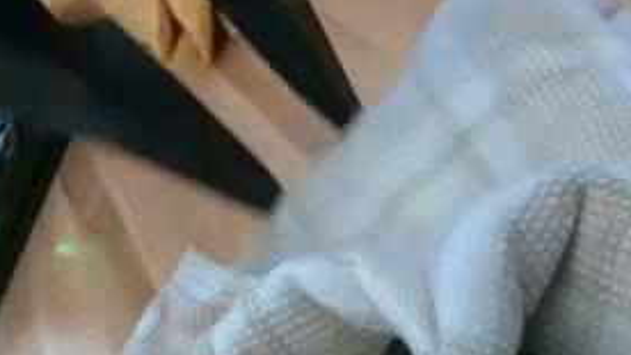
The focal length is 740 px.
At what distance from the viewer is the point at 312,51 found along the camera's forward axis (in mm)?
163

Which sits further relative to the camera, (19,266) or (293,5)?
(19,266)

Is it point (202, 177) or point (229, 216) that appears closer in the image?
point (202, 177)

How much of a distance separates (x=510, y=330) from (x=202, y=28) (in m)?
0.25

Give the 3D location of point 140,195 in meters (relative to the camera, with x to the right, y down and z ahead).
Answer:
(-0.083, 0.009, 0.364)

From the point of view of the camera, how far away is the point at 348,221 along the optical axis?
15.3cm

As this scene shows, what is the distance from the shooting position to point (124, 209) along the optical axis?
37.5 centimetres

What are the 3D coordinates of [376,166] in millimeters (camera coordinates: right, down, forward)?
(13, -2, 154)

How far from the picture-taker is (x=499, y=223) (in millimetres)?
101

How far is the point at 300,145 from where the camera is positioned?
0.26 metres

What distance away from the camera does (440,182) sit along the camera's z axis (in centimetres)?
13.9

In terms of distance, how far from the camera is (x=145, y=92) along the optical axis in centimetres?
17.9

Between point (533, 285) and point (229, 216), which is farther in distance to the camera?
point (229, 216)

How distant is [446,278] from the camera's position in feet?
0.32

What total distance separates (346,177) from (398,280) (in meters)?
0.06

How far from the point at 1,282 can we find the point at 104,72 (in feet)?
1.21

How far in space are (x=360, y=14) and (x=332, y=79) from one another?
0.301 ft
